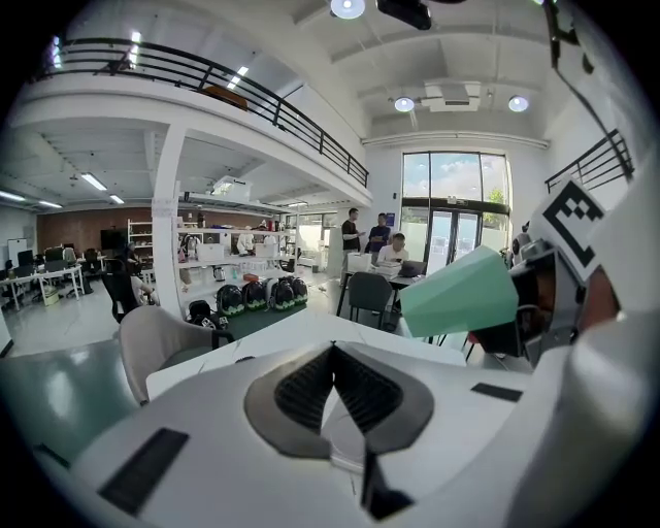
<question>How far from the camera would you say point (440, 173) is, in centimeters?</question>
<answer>390.4</answer>
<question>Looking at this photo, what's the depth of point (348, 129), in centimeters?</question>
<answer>398.0</answer>
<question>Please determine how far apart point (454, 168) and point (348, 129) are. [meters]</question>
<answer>3.538</answer>
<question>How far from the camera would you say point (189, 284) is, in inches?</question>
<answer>75.1</answer>
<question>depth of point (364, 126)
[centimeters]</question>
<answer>434.0</answer>
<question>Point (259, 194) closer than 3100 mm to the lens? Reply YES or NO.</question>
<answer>NO</answer>
